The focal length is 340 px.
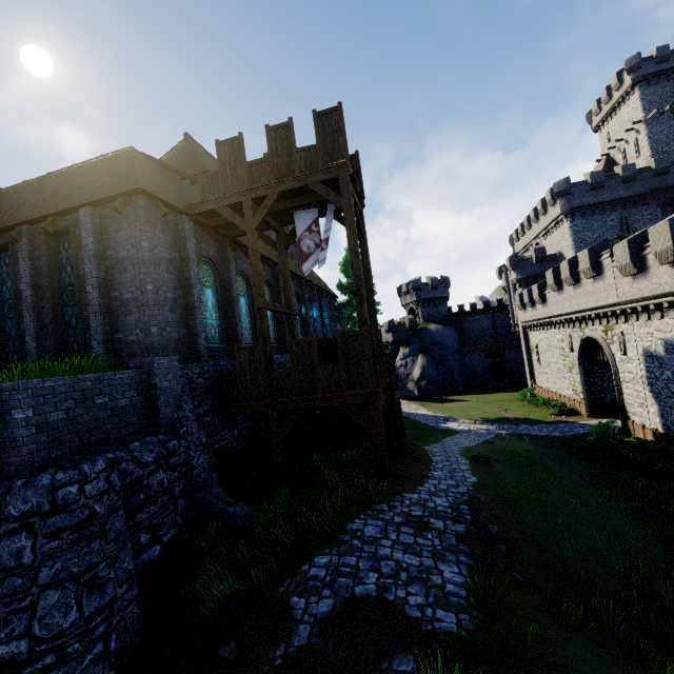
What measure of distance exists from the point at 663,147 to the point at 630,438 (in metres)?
41.6

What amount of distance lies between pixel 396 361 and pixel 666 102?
4587 cm

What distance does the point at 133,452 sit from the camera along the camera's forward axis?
28.1 feet

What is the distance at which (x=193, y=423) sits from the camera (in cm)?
1088

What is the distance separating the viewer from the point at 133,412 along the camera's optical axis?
9289mm

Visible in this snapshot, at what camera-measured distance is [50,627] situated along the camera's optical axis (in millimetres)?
5707

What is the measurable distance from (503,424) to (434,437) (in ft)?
22.3

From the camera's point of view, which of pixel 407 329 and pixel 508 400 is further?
pixel 407 329

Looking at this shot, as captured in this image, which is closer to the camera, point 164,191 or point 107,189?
point 107,189

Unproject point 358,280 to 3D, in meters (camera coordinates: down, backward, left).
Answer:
(-1.97, -11.78, -0.75)

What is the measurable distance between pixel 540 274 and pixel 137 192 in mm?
45439

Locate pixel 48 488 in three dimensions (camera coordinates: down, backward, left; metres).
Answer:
(2.91, -6.50, 5.56)

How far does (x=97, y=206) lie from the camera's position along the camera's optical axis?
12133 millimetres

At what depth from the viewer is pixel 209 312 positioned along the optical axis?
14898 millimetres

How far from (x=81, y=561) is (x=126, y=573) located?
3.26 feet

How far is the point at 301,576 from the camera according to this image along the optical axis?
7.12 meters

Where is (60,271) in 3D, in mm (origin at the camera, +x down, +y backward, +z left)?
(-2467, -12633, 10363)

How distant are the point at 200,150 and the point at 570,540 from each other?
1191 inches

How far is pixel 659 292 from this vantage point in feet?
53.8

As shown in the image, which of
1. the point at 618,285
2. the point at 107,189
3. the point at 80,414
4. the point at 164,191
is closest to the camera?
the point at 80,414

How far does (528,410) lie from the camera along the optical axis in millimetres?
31625

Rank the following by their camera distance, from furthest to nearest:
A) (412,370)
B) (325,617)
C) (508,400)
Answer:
(412,370), (508,400), (325,617)

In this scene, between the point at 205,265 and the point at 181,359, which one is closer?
the point at 181,359
